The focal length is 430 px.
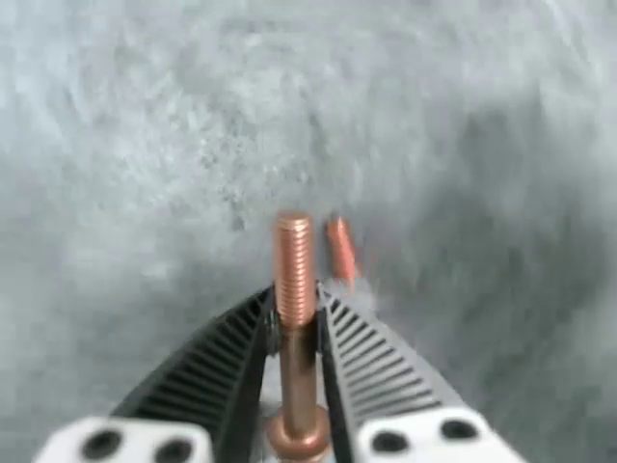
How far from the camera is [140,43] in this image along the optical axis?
0.175m

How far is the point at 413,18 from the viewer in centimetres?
16.7

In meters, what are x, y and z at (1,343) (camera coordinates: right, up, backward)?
(-0.140, -0.051, -0.199)

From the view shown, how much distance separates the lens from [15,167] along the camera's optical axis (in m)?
0.186

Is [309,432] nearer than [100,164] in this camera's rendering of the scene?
Yes

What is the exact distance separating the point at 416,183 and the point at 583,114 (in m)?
0.067

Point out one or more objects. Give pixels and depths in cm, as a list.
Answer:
- bolt (291, 253): 10.8 cm

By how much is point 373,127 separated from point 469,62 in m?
0.043

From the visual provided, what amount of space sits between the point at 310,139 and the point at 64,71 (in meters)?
0.105

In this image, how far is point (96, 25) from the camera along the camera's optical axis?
0.574ft

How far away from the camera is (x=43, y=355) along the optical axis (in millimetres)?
198

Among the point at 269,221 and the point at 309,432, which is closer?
the point at 309,432

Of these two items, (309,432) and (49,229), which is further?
(49,229)

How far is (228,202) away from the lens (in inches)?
7.14

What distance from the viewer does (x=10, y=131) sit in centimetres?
18.4

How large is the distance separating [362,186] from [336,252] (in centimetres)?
2.9

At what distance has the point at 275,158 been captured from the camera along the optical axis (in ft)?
0.582

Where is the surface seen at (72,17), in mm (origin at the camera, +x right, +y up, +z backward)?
(-95, 86, -175)
